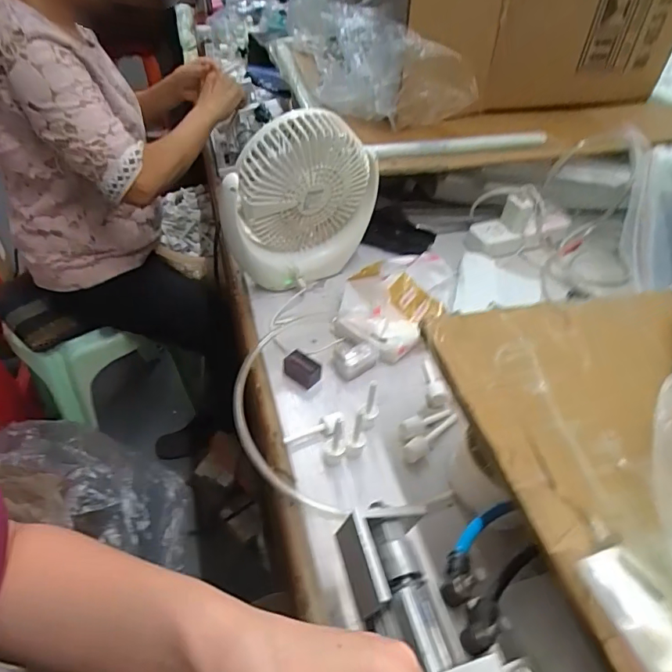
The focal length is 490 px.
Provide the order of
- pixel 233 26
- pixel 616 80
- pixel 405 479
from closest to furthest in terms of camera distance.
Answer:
1. pixel 405 479
2. pixel 616 80
3. pixel 233 26

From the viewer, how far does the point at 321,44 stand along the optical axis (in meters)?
1.008

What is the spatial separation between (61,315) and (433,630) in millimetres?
910

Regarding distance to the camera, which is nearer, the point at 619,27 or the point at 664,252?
the point at 664,252

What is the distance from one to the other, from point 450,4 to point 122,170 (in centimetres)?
50.0

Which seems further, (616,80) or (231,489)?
(231,489)

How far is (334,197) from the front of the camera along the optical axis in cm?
58.9

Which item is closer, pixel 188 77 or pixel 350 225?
pixel 350 225

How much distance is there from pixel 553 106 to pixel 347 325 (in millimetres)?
570

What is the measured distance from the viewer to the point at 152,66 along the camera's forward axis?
219.6cm

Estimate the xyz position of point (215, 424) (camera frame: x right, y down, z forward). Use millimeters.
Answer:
(-322, 236, 1272)

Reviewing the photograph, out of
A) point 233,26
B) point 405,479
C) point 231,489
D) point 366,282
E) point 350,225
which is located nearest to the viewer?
point 405,479

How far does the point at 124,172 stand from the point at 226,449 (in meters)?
0.660

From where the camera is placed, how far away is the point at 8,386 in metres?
1.122

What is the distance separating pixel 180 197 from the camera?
1103mm

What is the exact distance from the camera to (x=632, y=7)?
746 mm

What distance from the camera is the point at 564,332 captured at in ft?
1.341

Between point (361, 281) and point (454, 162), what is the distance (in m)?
0.259

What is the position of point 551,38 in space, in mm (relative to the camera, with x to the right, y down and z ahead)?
(323, -446, 755)

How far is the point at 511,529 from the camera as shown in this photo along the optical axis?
0.432 metres

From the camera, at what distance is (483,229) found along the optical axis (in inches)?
29.09

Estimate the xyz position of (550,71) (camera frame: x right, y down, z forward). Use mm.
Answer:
(337, -417, 793)

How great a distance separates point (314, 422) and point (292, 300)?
0.652 ft
